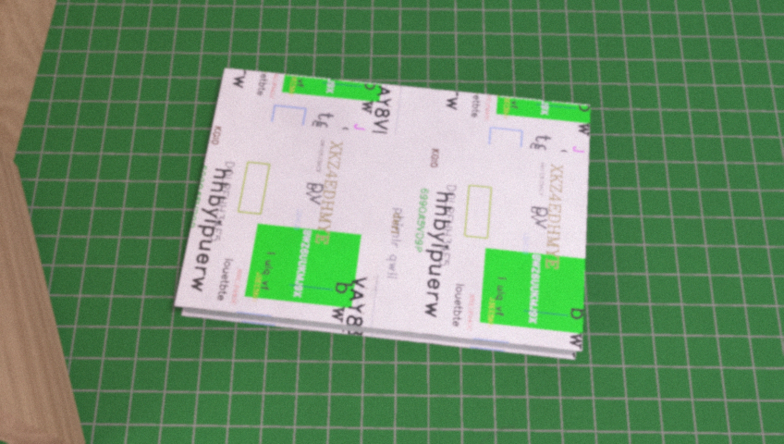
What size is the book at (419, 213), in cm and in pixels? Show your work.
True span: about 19.1 cm
Edges: (199, 189), (585, 232)
Apparent span = sqrt((585 - 199)^2 + (232 - 189)^2) = 388 px
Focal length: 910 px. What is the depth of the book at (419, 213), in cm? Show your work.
Distance = focal length * true span / apparent span = 910 * 19.1 / 388 = 44.8 cm
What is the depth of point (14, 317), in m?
0.377
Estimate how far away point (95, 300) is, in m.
0.448
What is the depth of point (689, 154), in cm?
48.0
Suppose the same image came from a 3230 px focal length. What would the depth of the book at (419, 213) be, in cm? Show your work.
Distance = focal length * true span / apparent span = 3230 * 19.1 / 388 = 159.0 cm
